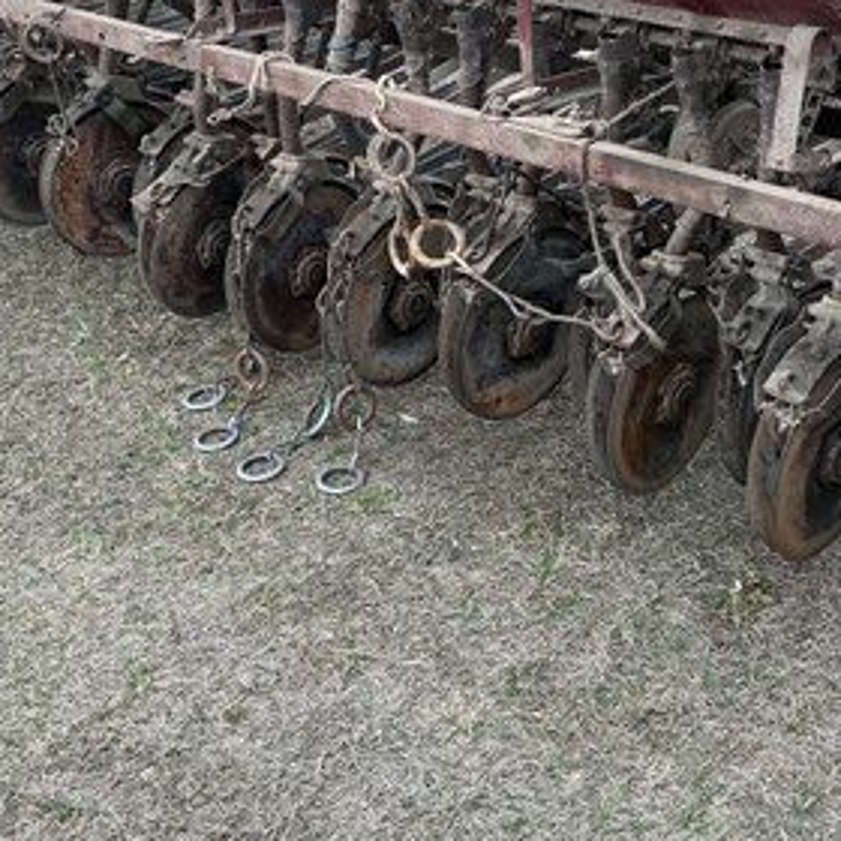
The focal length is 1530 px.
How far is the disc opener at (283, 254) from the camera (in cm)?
300.2
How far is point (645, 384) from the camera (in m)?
2.432
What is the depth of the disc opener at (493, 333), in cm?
266.3
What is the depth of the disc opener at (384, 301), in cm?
286.2
